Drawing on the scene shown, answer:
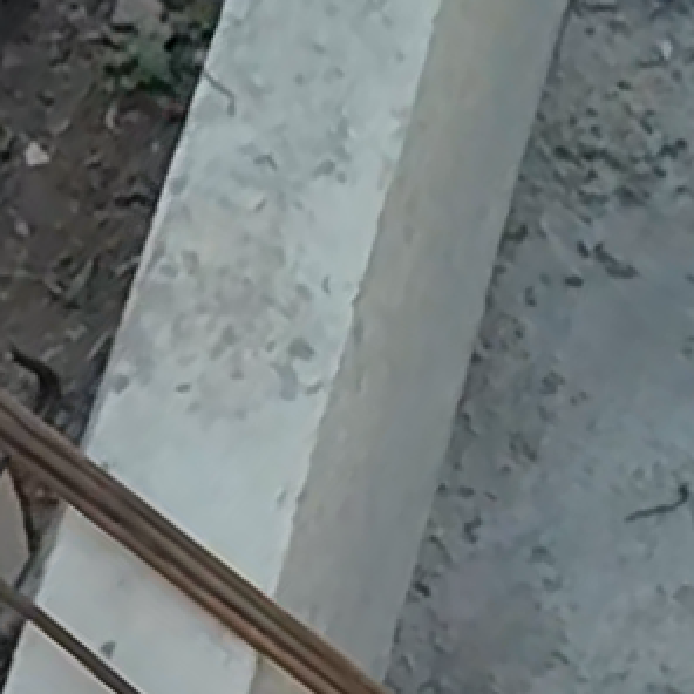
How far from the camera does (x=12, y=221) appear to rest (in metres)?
0.932

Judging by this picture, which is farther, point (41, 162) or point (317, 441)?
point (41, 162)

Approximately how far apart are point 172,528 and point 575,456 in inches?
19.88

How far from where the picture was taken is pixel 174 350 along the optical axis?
62.4 cm

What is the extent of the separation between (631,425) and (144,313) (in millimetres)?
506

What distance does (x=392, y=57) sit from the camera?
0.665m

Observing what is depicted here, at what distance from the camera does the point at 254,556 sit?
1.937 feet

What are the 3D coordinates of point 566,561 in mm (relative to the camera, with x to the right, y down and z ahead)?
(153, 149, 1006)

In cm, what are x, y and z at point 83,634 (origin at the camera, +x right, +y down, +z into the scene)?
(-10.5, 11.4, 58.0)

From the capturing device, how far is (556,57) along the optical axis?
3.770ft

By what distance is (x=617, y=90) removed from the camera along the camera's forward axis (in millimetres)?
1135

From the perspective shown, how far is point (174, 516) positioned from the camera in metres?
0.600

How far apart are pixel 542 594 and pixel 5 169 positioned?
1.469 ft

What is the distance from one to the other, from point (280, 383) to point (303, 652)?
0.114 metres

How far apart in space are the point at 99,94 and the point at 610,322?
388mm

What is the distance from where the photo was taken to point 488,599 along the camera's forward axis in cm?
99.8

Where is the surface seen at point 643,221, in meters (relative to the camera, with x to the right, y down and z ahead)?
(0.220, -0.092, 1.089)

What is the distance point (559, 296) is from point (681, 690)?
11.79 inches

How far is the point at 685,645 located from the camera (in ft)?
3.207
